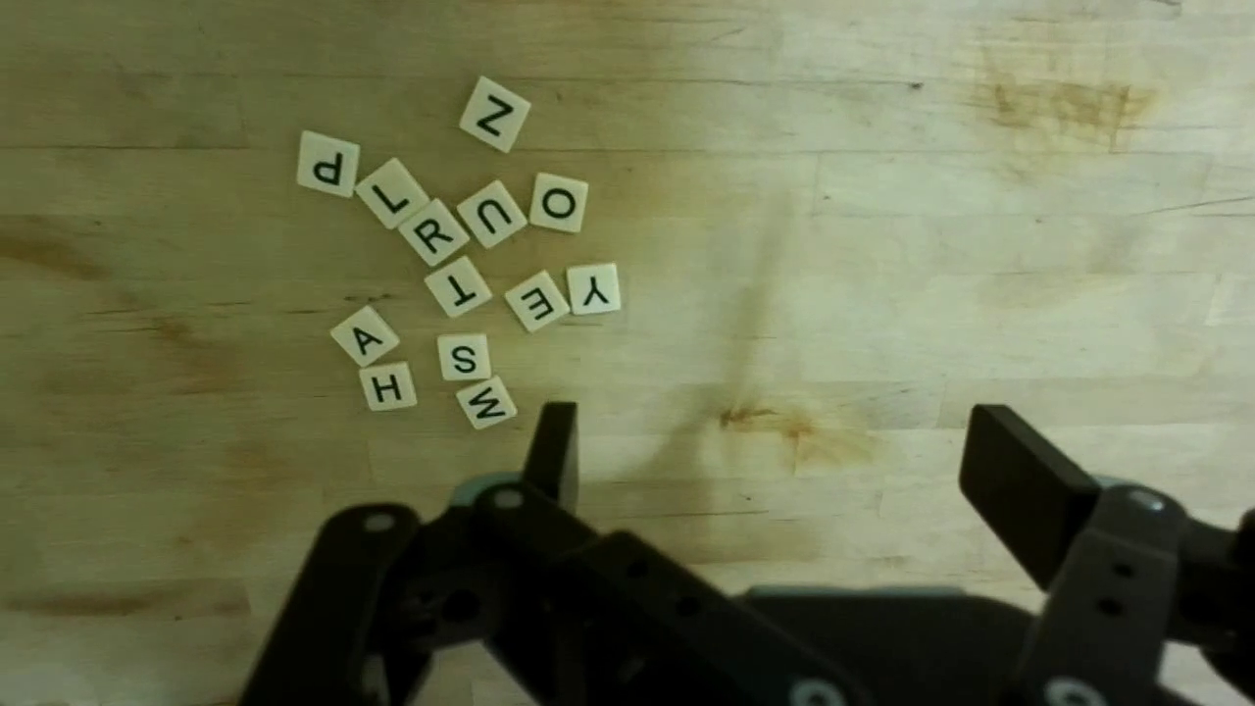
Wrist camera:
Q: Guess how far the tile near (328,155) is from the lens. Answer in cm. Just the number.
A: 24.5
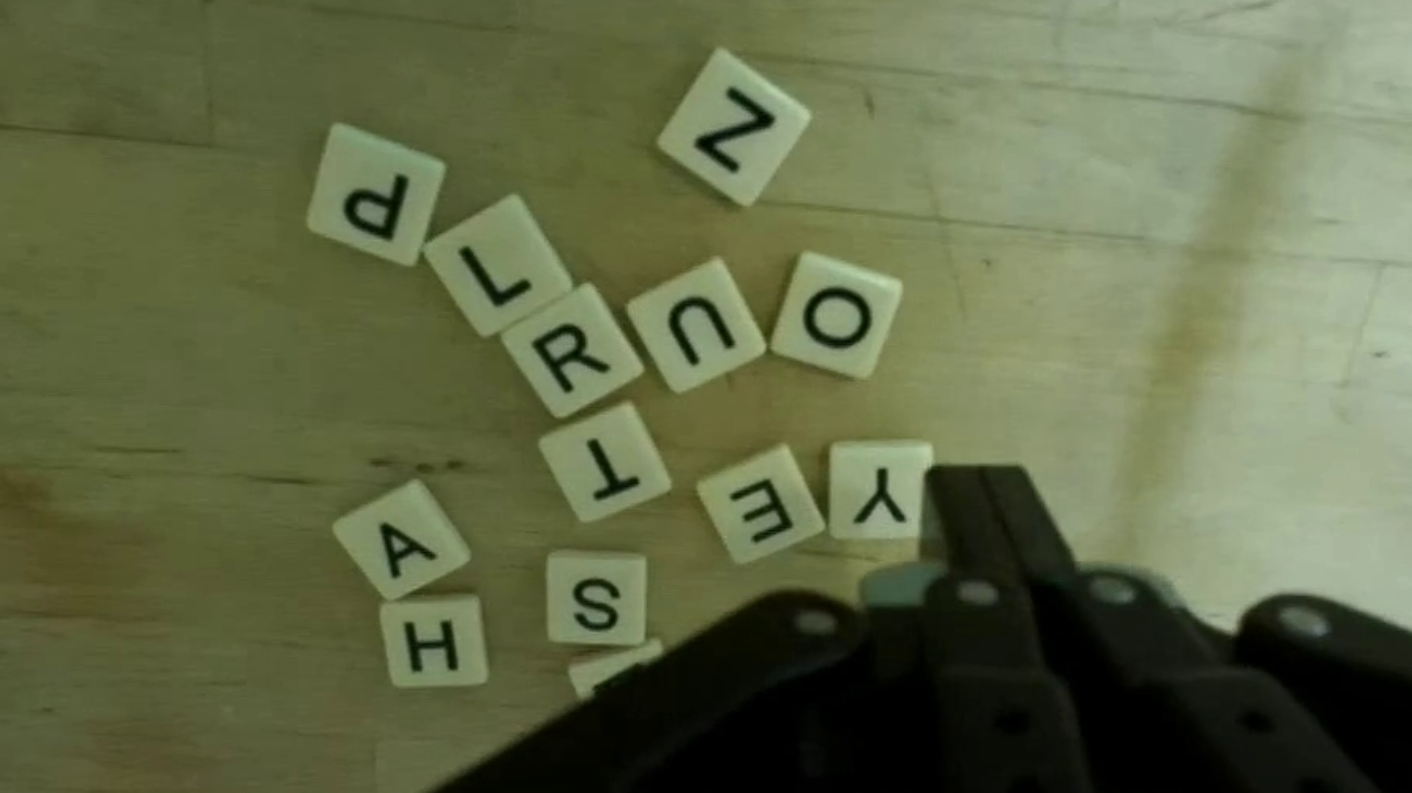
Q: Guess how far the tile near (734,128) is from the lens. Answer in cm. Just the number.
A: 18.7
